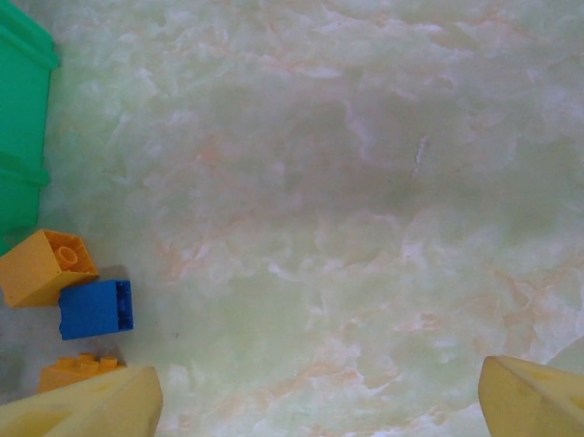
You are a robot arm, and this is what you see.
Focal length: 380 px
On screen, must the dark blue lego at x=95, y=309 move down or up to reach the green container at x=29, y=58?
Up.
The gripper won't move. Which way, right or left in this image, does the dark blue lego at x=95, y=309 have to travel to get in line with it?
Right.
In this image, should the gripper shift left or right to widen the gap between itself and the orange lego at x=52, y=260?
Right.
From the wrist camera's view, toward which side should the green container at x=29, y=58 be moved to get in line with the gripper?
Right.
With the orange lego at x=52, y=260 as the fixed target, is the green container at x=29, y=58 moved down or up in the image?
Down.
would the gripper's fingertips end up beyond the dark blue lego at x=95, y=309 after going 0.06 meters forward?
No.
